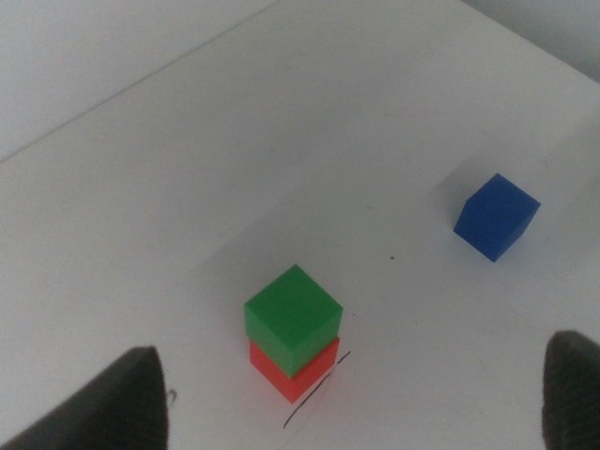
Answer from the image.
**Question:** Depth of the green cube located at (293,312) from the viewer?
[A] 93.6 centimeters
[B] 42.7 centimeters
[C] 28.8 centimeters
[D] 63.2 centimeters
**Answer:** B

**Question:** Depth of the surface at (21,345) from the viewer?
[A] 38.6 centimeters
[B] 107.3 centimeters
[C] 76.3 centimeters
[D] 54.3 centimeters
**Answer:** D

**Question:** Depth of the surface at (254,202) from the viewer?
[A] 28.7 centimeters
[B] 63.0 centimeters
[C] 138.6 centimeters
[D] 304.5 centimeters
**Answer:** B

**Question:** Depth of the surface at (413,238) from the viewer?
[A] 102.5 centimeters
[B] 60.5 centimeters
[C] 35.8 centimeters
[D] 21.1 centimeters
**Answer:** B

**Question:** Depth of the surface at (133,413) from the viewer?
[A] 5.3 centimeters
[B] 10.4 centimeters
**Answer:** B

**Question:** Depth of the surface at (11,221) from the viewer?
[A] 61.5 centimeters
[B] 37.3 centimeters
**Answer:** A

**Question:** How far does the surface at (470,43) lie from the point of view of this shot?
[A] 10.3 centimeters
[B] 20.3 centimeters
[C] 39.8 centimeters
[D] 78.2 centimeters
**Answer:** D

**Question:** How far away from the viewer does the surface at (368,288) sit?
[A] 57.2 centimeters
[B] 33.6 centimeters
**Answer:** A

